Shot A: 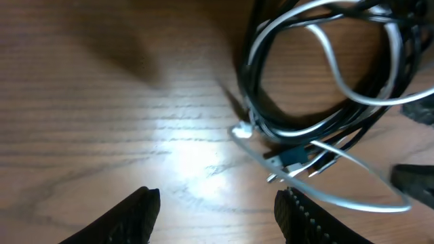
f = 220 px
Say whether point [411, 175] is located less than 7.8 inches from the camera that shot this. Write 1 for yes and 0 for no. 1
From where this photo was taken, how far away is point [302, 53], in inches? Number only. 6
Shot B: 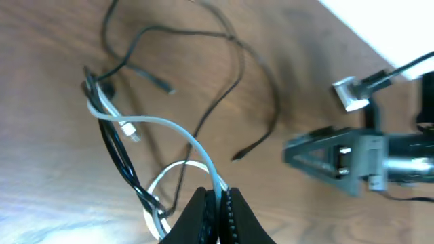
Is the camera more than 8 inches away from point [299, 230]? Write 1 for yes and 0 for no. 1
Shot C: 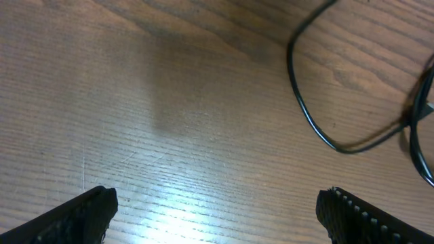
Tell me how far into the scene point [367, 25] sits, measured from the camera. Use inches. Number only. 8
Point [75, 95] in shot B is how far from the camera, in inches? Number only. 10
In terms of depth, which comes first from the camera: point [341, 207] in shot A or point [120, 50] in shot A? point [120, 50] in shot A
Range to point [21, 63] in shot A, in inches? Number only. 5
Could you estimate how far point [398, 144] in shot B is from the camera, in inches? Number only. 9
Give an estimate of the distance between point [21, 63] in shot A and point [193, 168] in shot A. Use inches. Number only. 5
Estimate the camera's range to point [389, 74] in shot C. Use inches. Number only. 8
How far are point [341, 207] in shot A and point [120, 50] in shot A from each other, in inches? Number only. 9
